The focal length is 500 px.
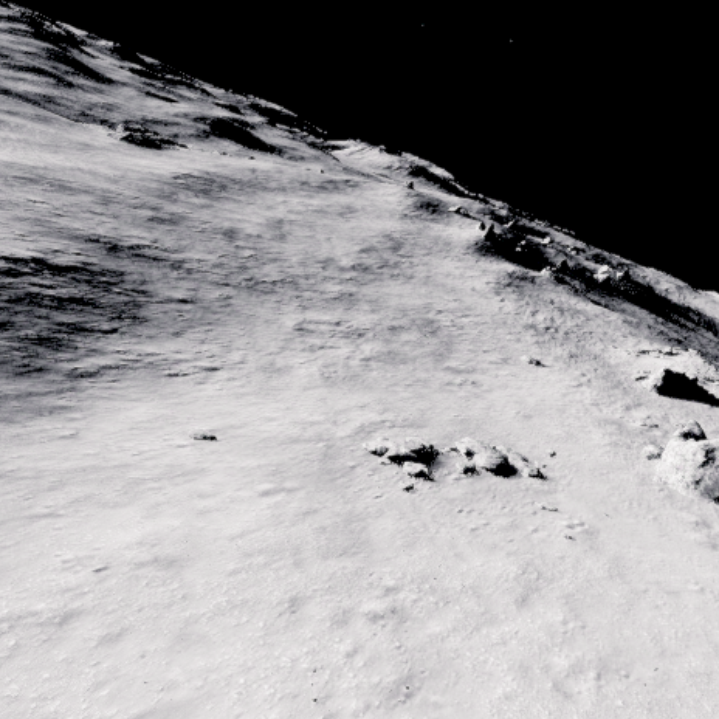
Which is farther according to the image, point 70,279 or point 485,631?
point 70,279

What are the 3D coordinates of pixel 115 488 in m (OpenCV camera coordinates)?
(-6.78, 3.57, 14.86)

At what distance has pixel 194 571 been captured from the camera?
11845mm

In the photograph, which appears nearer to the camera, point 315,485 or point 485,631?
point 485,631

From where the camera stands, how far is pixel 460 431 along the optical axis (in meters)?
23.4

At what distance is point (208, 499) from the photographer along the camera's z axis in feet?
48.9

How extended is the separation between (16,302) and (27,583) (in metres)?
19.0

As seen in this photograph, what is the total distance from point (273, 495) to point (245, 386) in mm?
10632

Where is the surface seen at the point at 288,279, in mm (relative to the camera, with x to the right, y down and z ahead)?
(-6703, -7911, 48709)

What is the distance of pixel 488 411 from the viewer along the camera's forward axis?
89.7ft

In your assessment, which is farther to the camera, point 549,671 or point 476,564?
point 476,564

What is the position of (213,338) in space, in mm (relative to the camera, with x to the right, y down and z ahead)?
(-8712, -1362, 30796)

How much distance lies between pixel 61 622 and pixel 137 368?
15592mm

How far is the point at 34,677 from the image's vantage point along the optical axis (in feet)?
29.2

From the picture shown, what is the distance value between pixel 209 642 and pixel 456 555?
6.34 metres

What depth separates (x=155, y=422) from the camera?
19724 mm

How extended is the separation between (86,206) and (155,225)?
5.95 meters

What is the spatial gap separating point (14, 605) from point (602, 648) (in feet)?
38.0

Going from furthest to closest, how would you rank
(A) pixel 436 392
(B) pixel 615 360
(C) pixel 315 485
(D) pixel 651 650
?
(B) pixel 615 360, (A) pixel 436 392, (C) pixel 315 485, (D) pixel 651 650

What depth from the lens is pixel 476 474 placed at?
1870 cm

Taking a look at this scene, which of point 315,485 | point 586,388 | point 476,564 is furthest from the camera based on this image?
point 586,388

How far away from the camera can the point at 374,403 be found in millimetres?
25725

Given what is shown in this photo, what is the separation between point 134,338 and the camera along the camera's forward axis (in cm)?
2718
